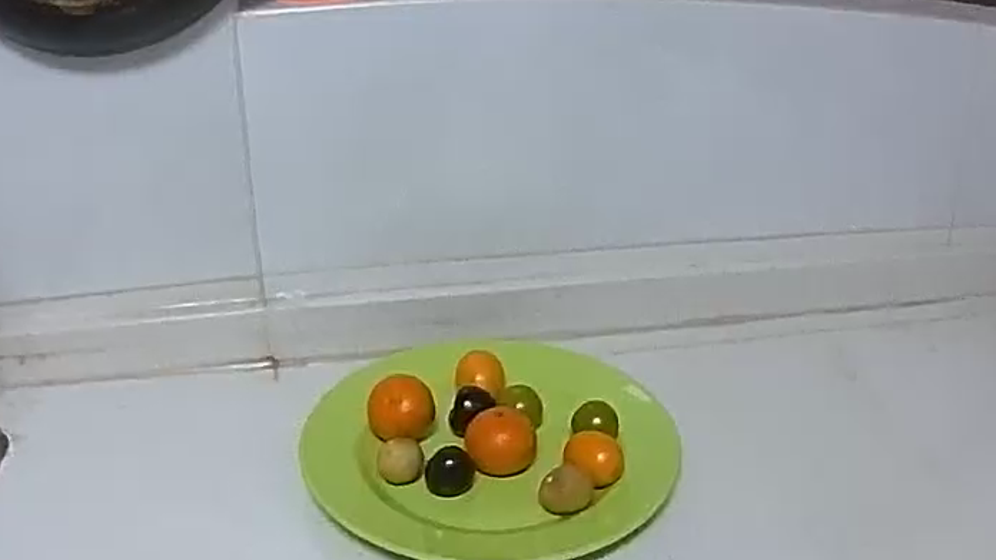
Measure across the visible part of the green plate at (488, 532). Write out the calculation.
Real size ≈ 21.4 cm
Edges: (299, 456), (680, 456)
Size in the image = 680 - 299 = 381 px
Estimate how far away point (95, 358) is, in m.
0.608
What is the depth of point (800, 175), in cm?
60.4
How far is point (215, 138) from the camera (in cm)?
55.8
